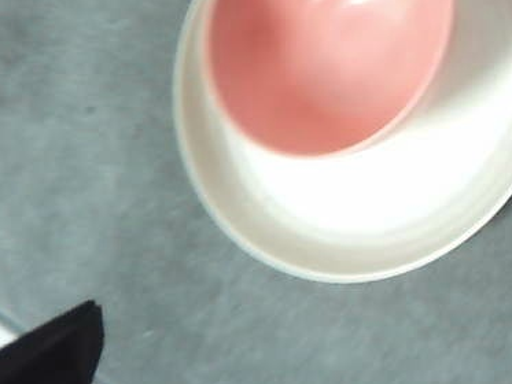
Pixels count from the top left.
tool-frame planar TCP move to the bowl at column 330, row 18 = 0.000 m left, 0.029 m up
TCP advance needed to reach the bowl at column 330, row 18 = 0.227 m
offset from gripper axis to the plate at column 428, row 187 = 0.047 m right, 0.042 m down
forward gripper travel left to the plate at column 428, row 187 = 0.169 m
